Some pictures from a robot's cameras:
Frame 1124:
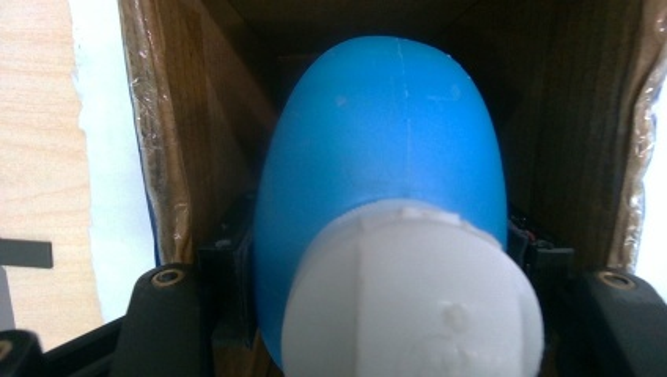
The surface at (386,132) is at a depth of 6.0 cm.
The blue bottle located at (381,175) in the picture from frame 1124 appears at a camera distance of 5.9 cm.
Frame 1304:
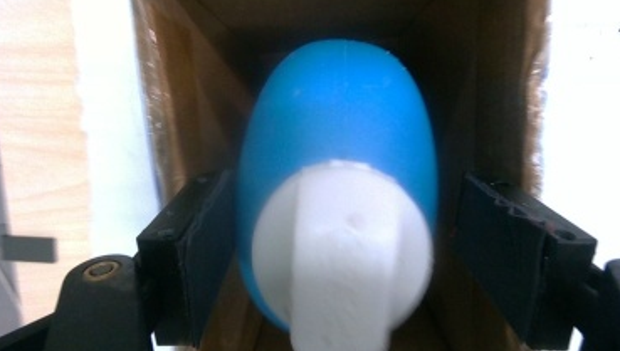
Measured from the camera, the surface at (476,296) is 10.7 cm away.
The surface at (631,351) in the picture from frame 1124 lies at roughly 5.1 cm from the camera.
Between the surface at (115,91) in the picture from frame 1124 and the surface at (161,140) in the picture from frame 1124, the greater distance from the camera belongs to the surface at (115,91) in the picture from frame 1124.
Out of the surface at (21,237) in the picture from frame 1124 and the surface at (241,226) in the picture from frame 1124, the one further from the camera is the surface at (21,237) in the picture from frame 1124.
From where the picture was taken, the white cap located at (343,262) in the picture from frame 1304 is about 5.0 cm away.
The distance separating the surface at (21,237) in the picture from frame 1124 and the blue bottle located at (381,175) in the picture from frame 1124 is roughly 32.4 cm.
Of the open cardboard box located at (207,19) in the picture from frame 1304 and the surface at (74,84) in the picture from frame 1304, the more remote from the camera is the surface at (74,84) in the picture from frame 1304.
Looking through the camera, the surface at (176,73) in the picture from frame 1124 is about 6.4 cm away.
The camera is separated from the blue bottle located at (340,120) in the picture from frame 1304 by 7.4 cm.
